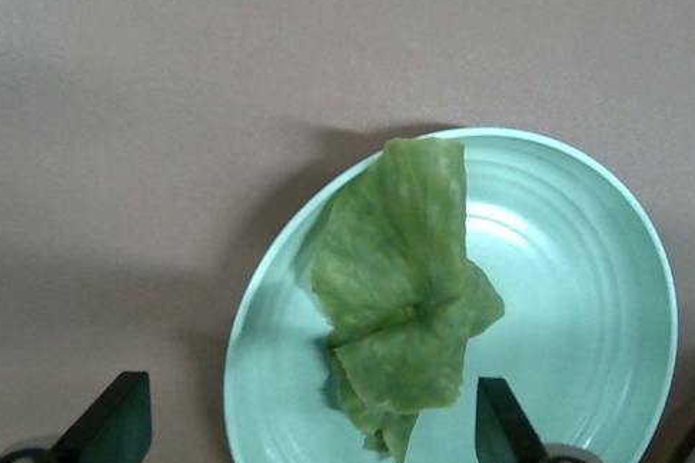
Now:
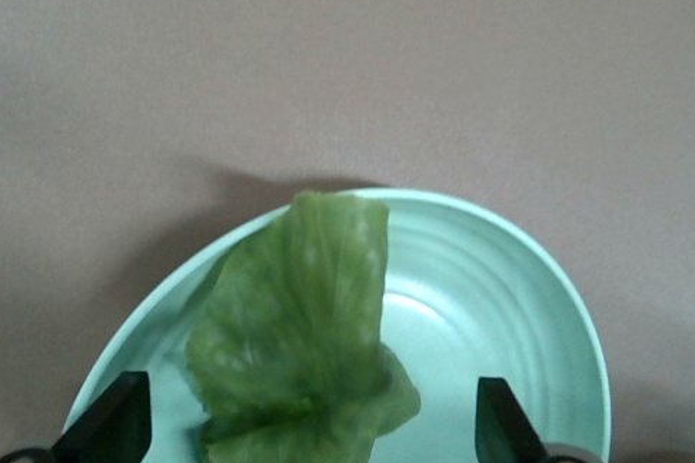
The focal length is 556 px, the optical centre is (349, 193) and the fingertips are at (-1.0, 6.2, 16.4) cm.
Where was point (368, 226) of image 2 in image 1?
[448, 161]
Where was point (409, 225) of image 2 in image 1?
[483, 157]
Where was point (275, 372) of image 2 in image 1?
[383, 286]
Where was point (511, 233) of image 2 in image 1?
[575, 157]
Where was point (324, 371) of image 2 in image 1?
[422, 282]
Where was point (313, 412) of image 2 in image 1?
[416, 317]
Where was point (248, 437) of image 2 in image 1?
[366, 340]
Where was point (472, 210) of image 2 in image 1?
[538, 140]
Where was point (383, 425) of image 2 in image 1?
[475, 324]
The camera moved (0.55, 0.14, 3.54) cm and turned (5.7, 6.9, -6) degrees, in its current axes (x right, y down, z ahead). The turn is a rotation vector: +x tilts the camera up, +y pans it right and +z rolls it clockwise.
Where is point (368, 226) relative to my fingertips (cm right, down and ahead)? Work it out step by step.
Same point in image 1: (448, 161)
Lens distortion: small, but there's too little parallax to triangulate reliably
Depth ≈ 15.0 cm
Right of the camera = (x - centre x) · depth / focal length = (368 - 349) · 15.0 / 556 = 0.5 cm
Down from the camera = (y - centre y) · depth / focal length = (226 - 193) · 15.0 / 556 = 0.9 cm
Offset = (right, down, depth) - fingertips = (0.5, 0.9, 15.0) - (-1.0, 6.2, 16.4) = (1.5, -5.3, -1.4) cm
If I closed now, would that point be between the fingertips? no
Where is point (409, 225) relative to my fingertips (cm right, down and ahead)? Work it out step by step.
Same point in image 1: (483, 157)
Lens distortion: small
Without the rotation = (483, 157) rotated by (-5.7, -6.9, 6) degrees = (414, 223)
Parallax in x = 414 - 409 = 5 px, too small to triangulate
Depth ≈ 18.8 cm
Right of the camera = (x - centre x) · depth / focal length = (409 - 349) · 18.8 / 556 = 2.0 cm
Down from the camera = (y - centre y) · depth / focal length = (225 - 193) · 18.8 / 556 = 1.1 cm
Offset = (right, down, depth) - fingertips = (2.0, 1.1, 18.8) - (-1.0, 6.2, 16.4) = (3.0, -5.1, 2.4) cm
If I closed now, would that point be between the fingertips? no
